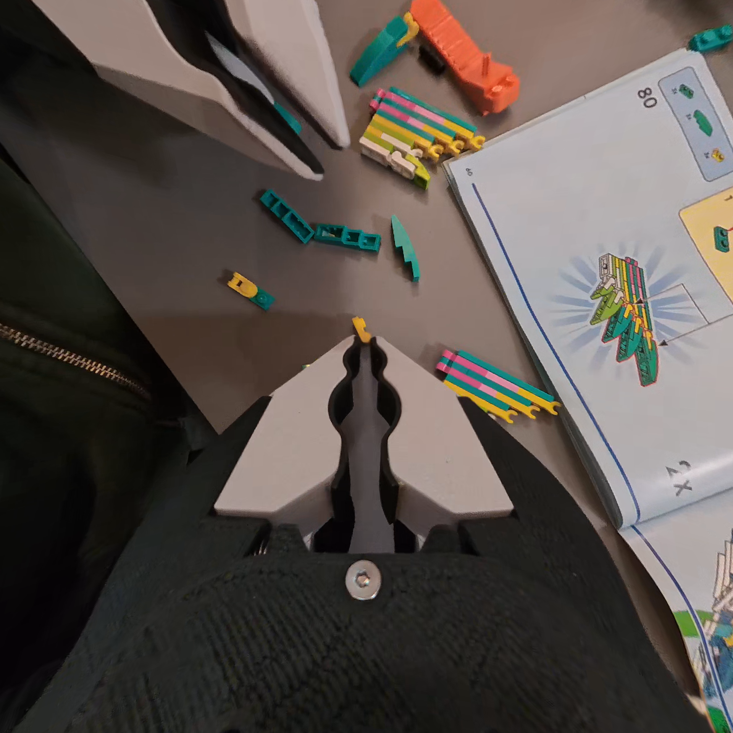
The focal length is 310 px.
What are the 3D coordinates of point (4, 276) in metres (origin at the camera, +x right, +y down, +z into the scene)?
(-0.161, -0.040, 0.137)

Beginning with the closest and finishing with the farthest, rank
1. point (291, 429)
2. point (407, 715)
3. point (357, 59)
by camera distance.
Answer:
point (407, 715) < point (291, 429) < point (357, 59)

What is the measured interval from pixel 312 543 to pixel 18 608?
5.93 inches

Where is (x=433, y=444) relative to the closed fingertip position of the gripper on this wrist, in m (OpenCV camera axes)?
(0.018, 0.034, -0.074)

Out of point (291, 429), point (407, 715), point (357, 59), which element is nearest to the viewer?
point (407, 715)

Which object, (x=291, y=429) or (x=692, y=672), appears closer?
(x=291, y=429)

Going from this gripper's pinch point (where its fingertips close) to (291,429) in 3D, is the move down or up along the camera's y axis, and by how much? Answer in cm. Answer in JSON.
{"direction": "down", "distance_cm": 3.1}

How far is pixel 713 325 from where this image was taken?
140 mm

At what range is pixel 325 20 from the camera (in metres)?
0.163

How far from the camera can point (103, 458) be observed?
0.176 metres

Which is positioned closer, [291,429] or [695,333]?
[291,429]

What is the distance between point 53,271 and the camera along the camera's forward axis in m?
0.151

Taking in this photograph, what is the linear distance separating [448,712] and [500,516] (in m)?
0.033

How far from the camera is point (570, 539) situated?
0.059 m

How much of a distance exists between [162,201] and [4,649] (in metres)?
0.241

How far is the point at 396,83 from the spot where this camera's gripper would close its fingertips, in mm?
135

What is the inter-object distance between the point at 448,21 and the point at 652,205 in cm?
13.5

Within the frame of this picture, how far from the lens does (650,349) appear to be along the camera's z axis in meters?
0.141

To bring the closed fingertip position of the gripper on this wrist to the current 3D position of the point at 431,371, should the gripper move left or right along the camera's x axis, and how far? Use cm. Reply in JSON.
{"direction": "right", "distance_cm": 3.3}

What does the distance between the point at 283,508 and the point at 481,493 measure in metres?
0.043

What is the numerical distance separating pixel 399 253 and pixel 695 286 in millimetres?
138

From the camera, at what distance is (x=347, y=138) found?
3.06 inches

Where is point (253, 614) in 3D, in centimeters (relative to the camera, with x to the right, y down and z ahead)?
(-1.7, 3.7, 4.6)

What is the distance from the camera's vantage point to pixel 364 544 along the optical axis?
0.508 ft

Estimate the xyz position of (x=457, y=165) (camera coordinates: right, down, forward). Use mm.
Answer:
(45, -98, 151)

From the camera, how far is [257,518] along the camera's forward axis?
6.4 centimetres

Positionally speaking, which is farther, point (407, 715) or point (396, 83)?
point (396, 83)
